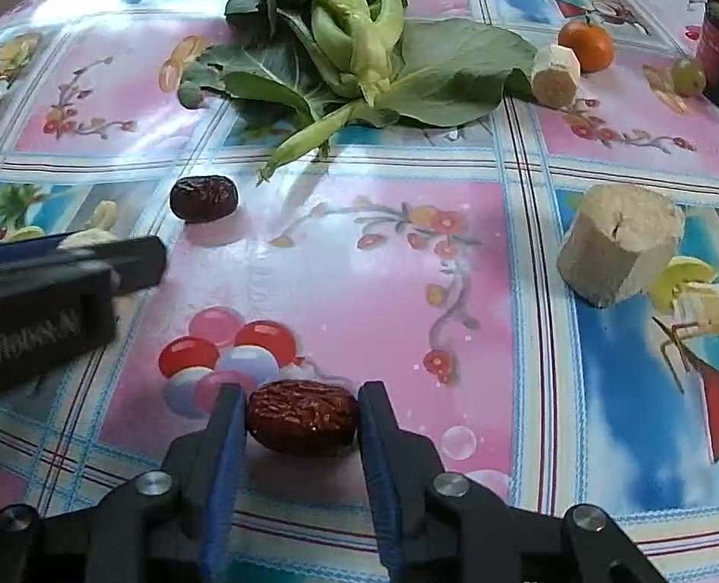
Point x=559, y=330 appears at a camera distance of five inches.
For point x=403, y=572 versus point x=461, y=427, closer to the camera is point x=403, y=572.
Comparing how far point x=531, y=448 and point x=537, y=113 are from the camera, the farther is point x=537, y=113.
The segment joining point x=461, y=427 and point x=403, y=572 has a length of two inches.
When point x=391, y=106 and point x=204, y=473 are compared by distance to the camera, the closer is point x=204, y=473.
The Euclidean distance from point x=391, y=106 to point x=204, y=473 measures seven inches.
